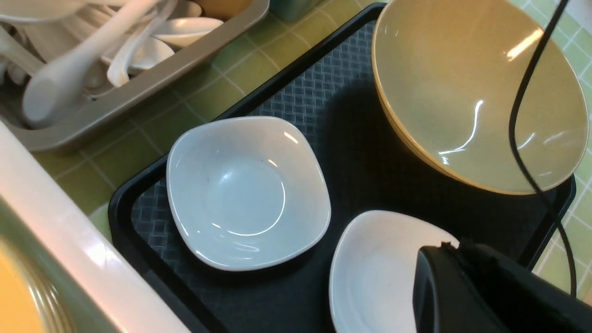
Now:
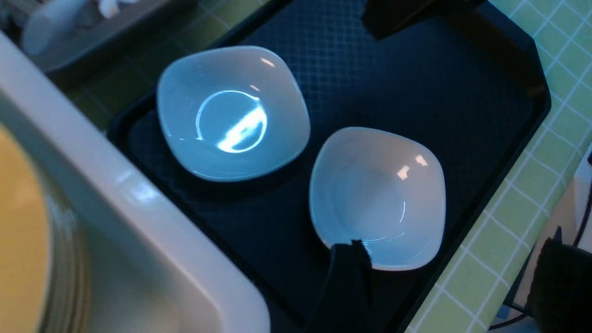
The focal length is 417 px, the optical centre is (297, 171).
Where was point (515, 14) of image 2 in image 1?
hidden
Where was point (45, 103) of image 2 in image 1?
[48, 207]
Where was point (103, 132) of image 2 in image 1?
[103, 207]
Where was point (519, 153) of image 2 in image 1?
[545, 240]
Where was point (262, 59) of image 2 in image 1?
[281, 132]
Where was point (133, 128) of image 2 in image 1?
[137, 202]
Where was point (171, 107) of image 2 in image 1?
[181, 183]
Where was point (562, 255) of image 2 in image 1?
on the gripper
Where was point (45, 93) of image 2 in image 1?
[49, 194]
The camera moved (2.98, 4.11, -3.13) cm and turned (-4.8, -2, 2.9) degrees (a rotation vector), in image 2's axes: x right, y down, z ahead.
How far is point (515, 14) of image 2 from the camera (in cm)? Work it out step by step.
Same point in image 1: hidden, so can't triangulate
Depth by eye: about 53.2 cm
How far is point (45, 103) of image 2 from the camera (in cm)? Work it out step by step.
Same point in image 1: (48, 207)
Lens distortion: small
Corrected for the turn = (48, 207) rotated by (4.8, 2, -2.9) degrees = (70, 183)
Disparity in y = 183 - 103 = 80 px
Pixels from centre = 183 - 171 = 12 px
Depth = (focal length * move down - pixels from centre * move ahead) / disparity = (417 * 4.11 - 12 * (-3.13)) / 80 = (1713.87 - (-37.56)) / 80 = 1751.43 / 80 = 21.9 cm
